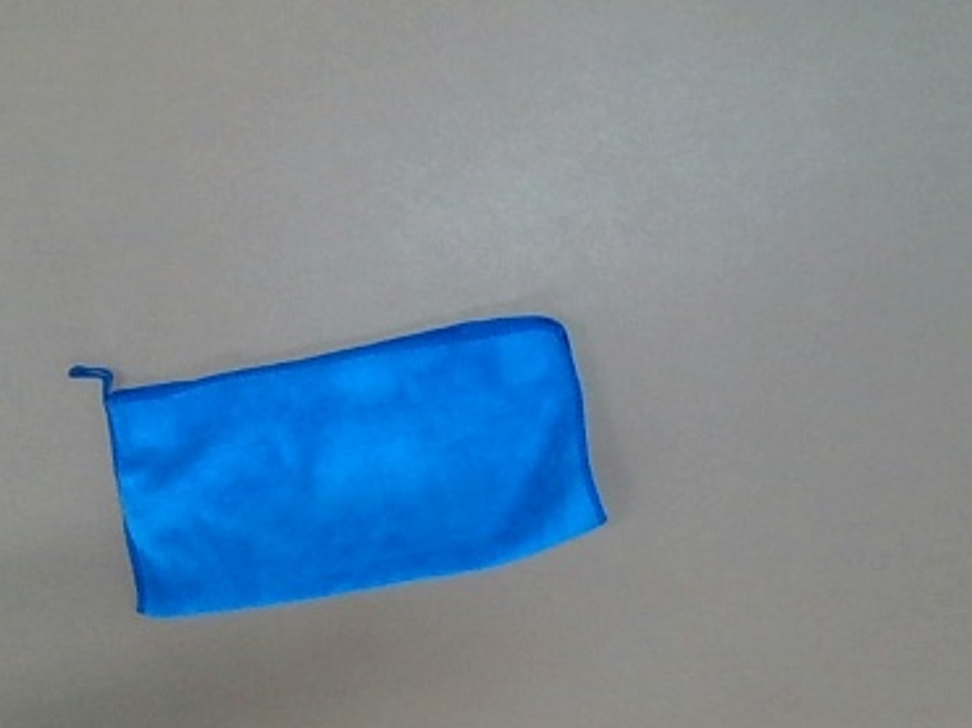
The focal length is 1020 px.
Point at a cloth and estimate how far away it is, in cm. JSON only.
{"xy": [419, 455], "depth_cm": 63.8}
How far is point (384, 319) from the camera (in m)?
0.633
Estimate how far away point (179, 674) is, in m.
0.656
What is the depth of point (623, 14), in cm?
60.6
